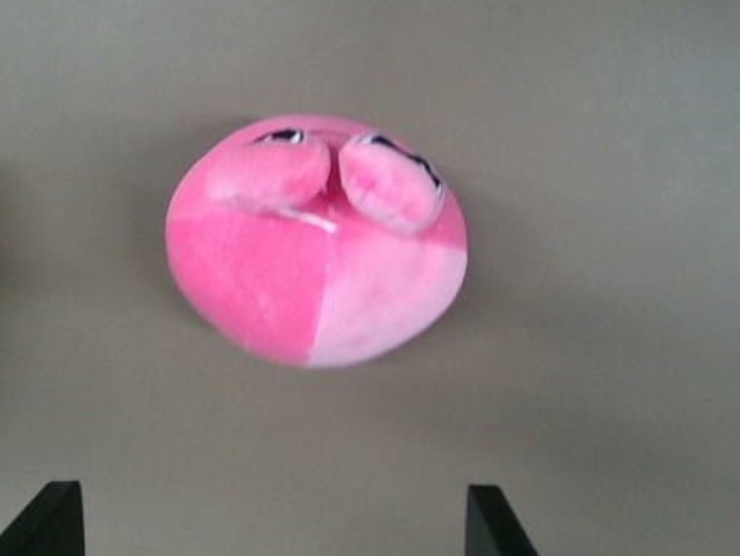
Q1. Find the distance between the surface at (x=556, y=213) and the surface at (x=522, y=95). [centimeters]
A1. That's roughly 8.8cm.

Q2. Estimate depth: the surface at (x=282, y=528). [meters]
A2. Looks like 0.541m.

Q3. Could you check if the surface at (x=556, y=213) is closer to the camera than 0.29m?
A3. No.

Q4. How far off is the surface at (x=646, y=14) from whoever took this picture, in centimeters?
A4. Roughly 44.9cm from the viewpoint.

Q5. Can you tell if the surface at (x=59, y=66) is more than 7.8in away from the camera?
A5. Yes.

